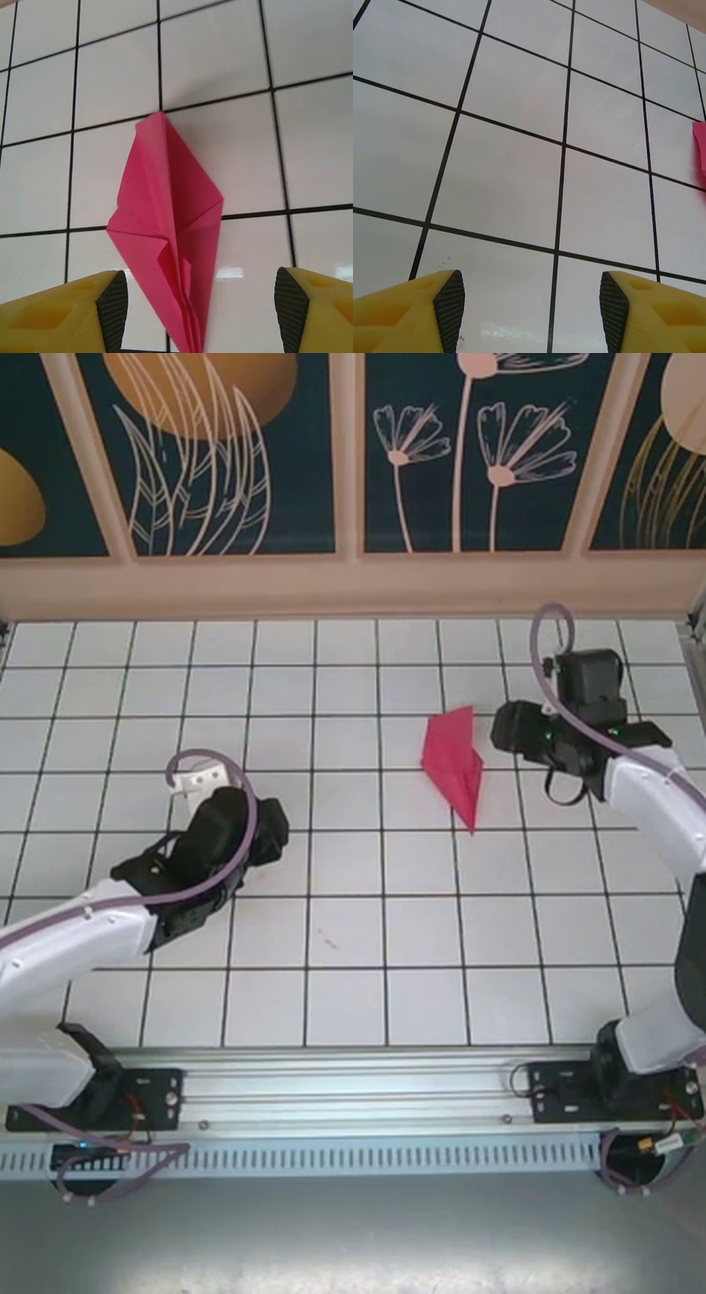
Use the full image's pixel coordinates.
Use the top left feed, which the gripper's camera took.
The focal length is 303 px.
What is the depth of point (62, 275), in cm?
27.6
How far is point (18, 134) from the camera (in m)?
0.333
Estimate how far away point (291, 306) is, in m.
0.078
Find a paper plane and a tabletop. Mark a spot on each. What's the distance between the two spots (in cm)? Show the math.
Paper plane: pixel (168, 240), depth ≈ 23.2 cm
Tabletop: pixel (348, 140), depth ≈ 22.0 cm
Offset across the image ≈ 15.3 cm
Depth offset = 23.2 - 22.0 = 1.2 cm
Total distance = sqrt(offset across the image^2 + depth offset^2) = sqrt(15.3^2 + 1.2^2) = 15.3 cm
